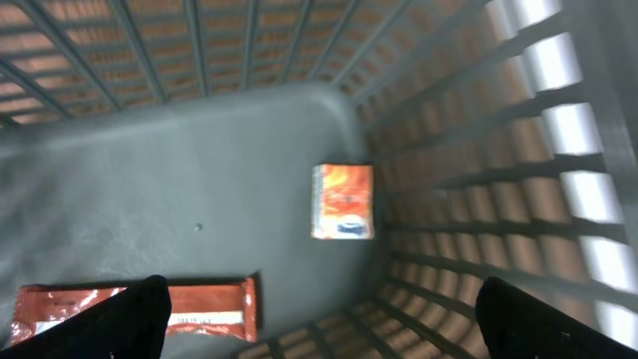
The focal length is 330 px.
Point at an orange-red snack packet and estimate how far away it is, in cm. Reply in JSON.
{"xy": [342, 180], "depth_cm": 31.0}
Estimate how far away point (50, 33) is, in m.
0.17
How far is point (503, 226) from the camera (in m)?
0.21
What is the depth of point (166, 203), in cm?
28.8
